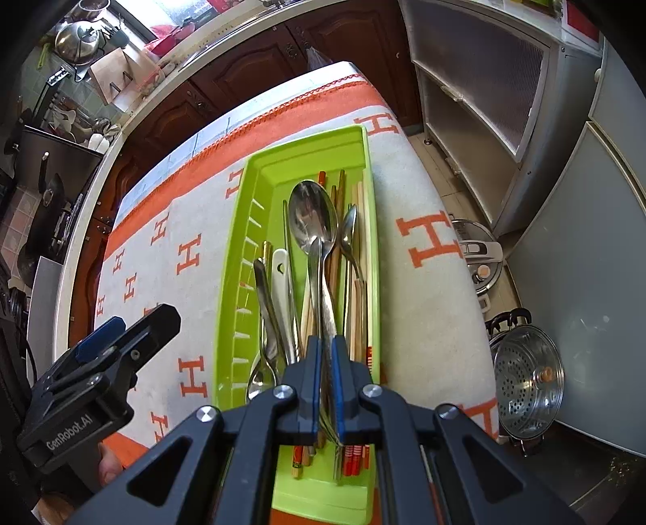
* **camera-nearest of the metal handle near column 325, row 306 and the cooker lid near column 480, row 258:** the metal handle
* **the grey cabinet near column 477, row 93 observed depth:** 382 millimeters
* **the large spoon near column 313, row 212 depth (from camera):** 185 millimeters
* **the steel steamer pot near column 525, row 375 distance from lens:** 438 millimeters
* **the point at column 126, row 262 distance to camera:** 357 millimeters
